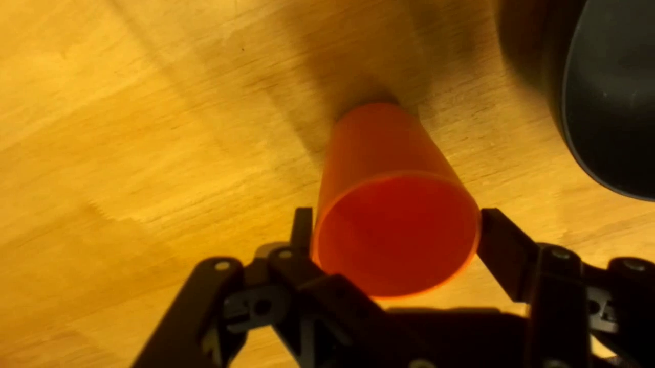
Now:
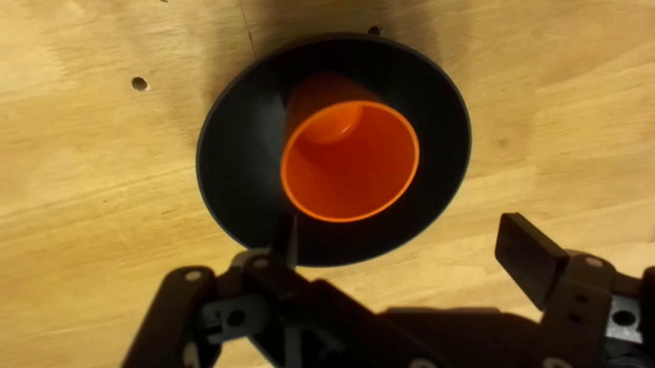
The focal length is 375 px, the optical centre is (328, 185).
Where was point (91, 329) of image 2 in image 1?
hidden
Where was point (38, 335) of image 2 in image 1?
hidden
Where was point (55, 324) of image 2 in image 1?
hidden
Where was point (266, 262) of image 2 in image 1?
on the gripper
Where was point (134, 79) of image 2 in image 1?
out of view
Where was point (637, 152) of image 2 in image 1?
out of view
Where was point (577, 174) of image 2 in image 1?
out of view
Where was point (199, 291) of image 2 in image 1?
on the gripper
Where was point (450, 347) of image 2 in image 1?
on the gripper
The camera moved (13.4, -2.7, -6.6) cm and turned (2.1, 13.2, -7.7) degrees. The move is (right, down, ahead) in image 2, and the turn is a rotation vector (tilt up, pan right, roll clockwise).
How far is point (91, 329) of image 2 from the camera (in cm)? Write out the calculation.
Same point in image 1: hidden, so can't triangulate
Depth ≈ 38.9 cm
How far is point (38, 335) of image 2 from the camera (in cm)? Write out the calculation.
Same point in image 1: hidden, so can't triangulate
Depth ≈ 38.3 cm
